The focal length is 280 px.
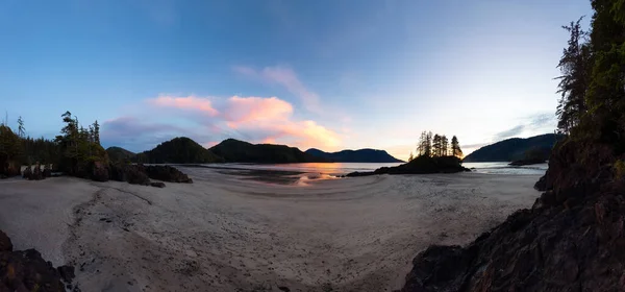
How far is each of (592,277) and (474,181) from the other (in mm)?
25374

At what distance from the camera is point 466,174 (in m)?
41.0

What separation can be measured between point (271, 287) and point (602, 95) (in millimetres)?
9972

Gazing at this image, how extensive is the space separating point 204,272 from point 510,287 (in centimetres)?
749

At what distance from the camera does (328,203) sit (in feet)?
64.4

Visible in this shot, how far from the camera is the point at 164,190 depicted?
640 inches

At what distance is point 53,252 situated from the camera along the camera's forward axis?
675 centimetres

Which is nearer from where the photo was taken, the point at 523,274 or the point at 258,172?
the point at 523,274

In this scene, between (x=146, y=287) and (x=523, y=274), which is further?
(x=146, y=287)

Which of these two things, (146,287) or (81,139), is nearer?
(146,287)

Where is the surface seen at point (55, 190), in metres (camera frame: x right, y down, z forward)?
(-10.00, 1.72, 10.86)

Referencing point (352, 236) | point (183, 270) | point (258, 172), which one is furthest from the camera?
point (258, 172)

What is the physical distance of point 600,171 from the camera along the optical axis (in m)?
5.44

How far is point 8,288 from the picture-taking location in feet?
15.9

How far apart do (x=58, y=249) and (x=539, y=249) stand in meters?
10.4

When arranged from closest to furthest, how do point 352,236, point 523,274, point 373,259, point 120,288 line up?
1. point 523,274
2. point 120,288
3. point 373,259
4. point 352,236

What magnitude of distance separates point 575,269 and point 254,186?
2595cm

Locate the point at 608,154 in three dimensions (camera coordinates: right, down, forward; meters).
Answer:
(6.97, 0.21, 6.55)

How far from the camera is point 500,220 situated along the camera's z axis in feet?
37.5

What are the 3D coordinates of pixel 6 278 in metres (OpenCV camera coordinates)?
(-5.41, 2.35, 4.93)

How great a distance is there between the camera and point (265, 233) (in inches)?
496

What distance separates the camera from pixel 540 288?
420 centimetres

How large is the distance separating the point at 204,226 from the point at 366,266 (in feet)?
22.8
